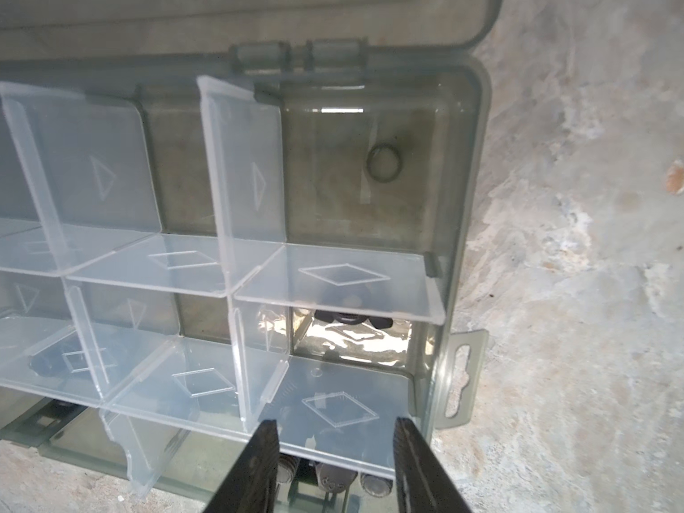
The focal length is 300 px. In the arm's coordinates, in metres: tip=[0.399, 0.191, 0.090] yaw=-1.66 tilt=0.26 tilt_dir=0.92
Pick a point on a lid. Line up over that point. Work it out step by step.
Lid: at (5, 17)
Where the gripper would land: (370, 315)
Gap right in the image ≈ -0.196 m
Gap up in the image ≈ 0.139 m
Image right, in the arm's axes = (cos(yaw), sin(yaw)) = (cos(-1.66), sin(-1.66)) = (-0.089, -0.996)
Image up, in the arm's axes = (-sin(yaw), cos(yaw)) = (0.996, -0.089)
Move = gap right × image right + gap up × image up = -0.196 × (-0.089, -0.996) + 0.139 × (0.996, -0.089) = (0.156, 0.183) m
Target = tip + move = (0.399, 0.191) + (0.156, 0.183) = (0.555, 0.374) m
Distance to move = √(0.156² + 0.183²) = 0.240 m
Lined up already (within 0.02 m)? 0.240 ≥ 0.02, so no
